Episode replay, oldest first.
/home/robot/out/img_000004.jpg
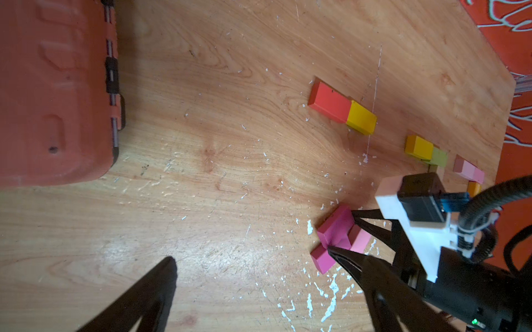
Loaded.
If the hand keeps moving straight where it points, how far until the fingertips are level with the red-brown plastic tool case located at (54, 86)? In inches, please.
1.9 inches
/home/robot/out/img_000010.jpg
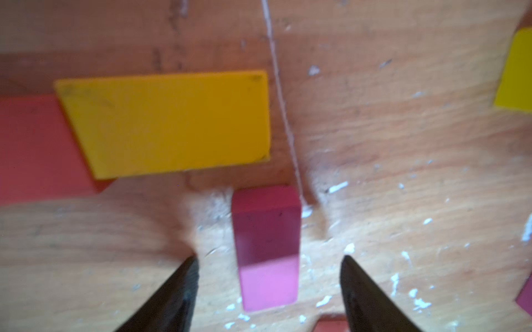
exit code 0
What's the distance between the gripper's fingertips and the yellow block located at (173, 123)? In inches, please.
3.1 inches
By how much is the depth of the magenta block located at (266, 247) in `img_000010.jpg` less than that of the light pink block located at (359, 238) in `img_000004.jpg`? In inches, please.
8.0 inches
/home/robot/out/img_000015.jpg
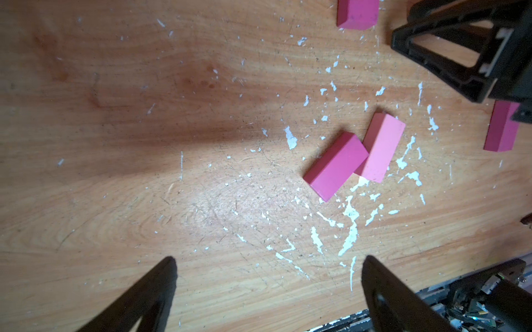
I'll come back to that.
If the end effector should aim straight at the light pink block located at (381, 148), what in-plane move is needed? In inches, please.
4.3 inches to the right, then 0.7 inches up
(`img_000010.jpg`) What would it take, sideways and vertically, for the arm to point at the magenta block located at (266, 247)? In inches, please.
0.0 inches to the left, then 0.9 inches up
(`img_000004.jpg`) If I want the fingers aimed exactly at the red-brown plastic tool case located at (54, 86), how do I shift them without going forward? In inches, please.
4.8 inches to the left, then 3.0 inches up
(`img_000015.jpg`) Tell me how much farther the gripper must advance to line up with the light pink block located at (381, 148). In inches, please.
4.0 inches
